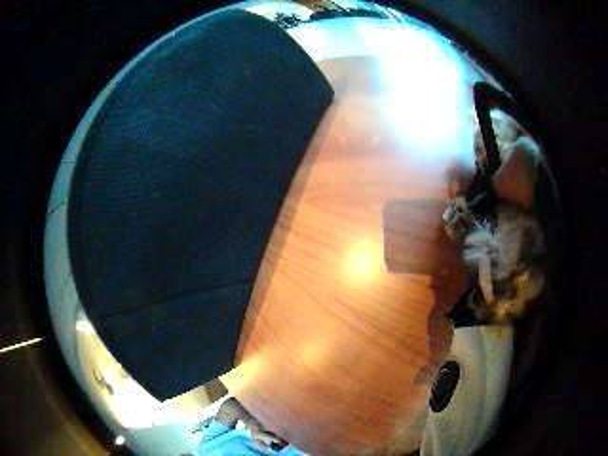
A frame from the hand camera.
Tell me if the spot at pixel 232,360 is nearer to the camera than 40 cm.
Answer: yes
